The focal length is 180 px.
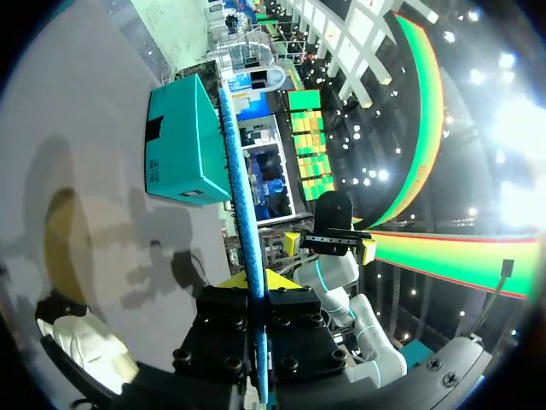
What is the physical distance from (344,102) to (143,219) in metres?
7.630

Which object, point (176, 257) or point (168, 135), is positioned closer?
point (168, 135)

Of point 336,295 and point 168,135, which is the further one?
point 336,295

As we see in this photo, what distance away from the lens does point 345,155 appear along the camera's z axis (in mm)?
6673

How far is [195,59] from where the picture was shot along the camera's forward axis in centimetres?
288.9

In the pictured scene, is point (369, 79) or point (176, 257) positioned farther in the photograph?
point (369, 79)

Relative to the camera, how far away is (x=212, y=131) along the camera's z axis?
2.239ft

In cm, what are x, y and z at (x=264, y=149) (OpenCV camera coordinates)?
(-7.8, -214.4, 679.4)

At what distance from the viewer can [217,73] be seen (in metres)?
2.092

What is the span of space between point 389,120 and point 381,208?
281.1 centimetres

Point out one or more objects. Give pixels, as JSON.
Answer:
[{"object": "insole", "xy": [240, 171]}]

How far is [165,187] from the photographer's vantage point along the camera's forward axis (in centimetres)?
33.8

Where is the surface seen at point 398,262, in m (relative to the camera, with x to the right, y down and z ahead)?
(3.759, 1.657, 3.944)

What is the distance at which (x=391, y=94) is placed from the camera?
3690 mm

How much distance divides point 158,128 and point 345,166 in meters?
7.452

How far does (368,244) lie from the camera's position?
0.612 ft

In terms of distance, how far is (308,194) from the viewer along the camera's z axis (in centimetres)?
684.7

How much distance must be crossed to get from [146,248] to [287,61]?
7.784m
